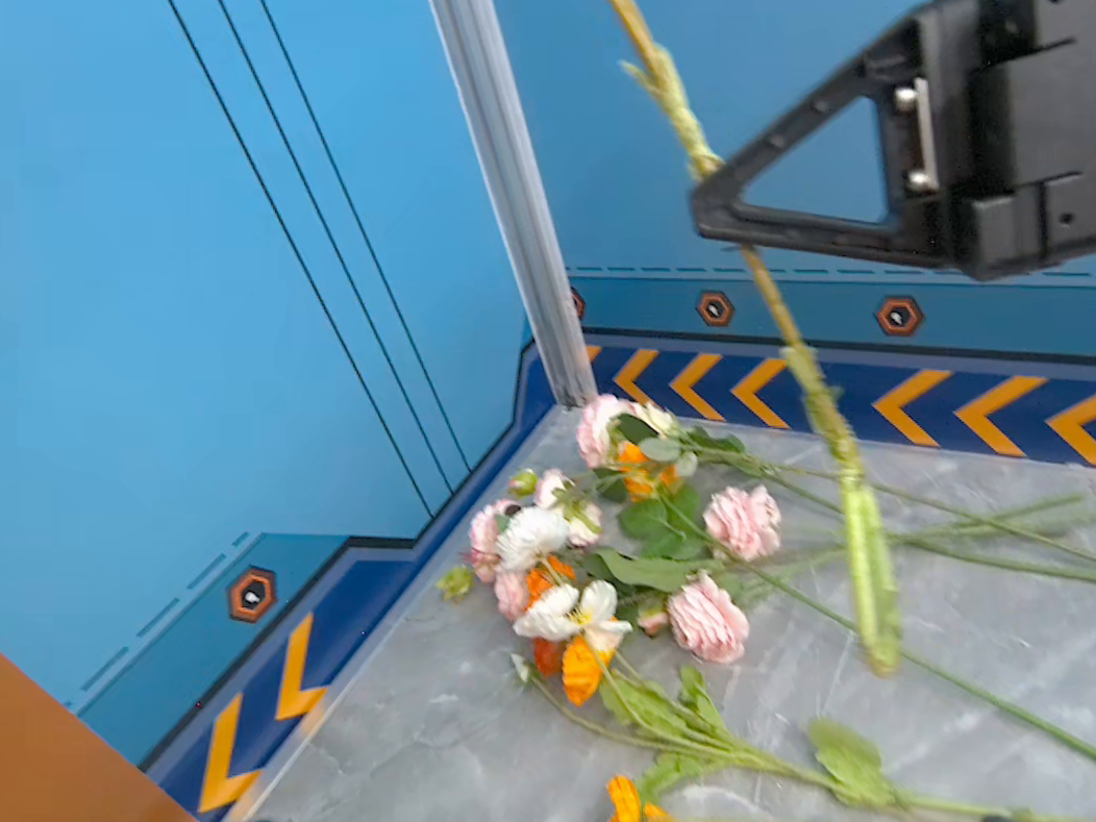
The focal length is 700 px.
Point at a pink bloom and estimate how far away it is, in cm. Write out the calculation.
Position in the image: (712, 630)
Edges: (681, 590), (736, 659)
Span in the image = √((736 - 681)² + (659 - 590)²) = 88 px
Actual span ≈ 6.7 cm
Distance = focal length × actual span / span in the image = 700 × 6.7 / 88 = 53.3 cm
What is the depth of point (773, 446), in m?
0.756
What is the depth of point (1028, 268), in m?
0.180
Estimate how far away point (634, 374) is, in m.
0.905
